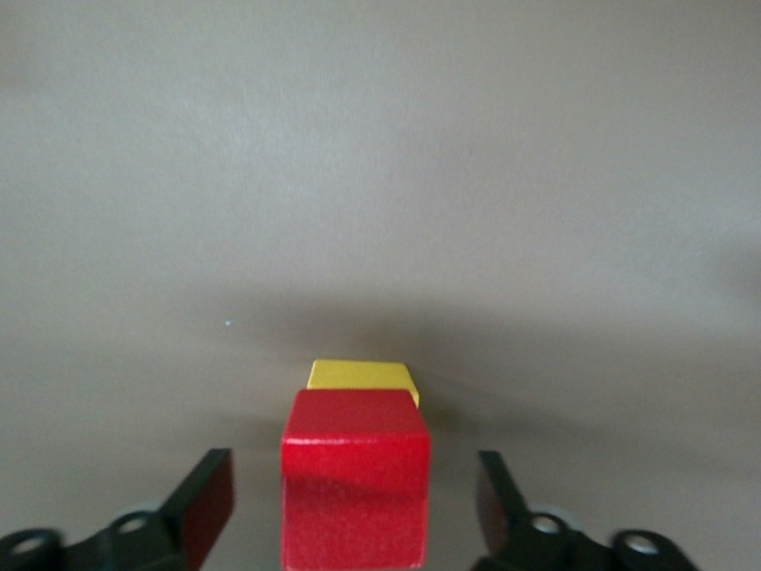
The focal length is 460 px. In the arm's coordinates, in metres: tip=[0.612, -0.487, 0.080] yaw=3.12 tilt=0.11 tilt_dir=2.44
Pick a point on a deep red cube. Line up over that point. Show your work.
Deep red cube: pixel (353, 488)
Where the gripper would land: (355, 464)
Error right in the picture: about -0.001 m
Error up in the picture: about -0.004 m
Picture right, in the arm's axes = (cos(yaw), sin(yaw)) = (cos(3.12), sin(3.12)) = (-1.000, 0.022)
Picture up, in the arm's axes = (-sin(yaw), cos(yaw)) = (-0.022, -1.000)
Move = error right * picture right + error up * picture up = -0.001 * (-1.000, 0.022) + (-0.004) * (-0.022, -1.000) = (0.001, 0.004) m
New position = tip + move = (0.612, -0.487) + (0.001, 0.004) = (0.613, -0.483) m
Length of the move = sqrt(0.001^2 + 0.004^2) = 0.004 m
Lined up before moving (within 0.02 m)? 0.004 < 0.02, so yes
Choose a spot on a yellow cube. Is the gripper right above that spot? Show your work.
Yellow cube: pixel (363, 375)
Where the gripper would land: (355, 464)
Error right in the picture: about 0.006 m
Error up in the picture: about 0.010 m
Picture right, in the arm's axes = (cos(yaw), sin(yaw)) = (cos(3.12), sin(3.12)) = (-1.000, 0.022)
Picture up, in the arm's axes = (-sin(yaw), cos(yaw)) = (-0.022, -1.000)
Move = error right * picture right + error up * picture up = 0.006 * (-1.000, 0.022) + 0.010 * (-0.022, -1.000) = (-0.006, -0.010) m
New position = tip + move = (0.612, -0.487) + (-0.006, -0.010) = (0.606, -0.497) m
Length of the move = sqrt((-0.006)^2 + (-0.010)^2) = 0.012 m
Lined up (within 0.02 m)? 0.012 < 0.02, so yes
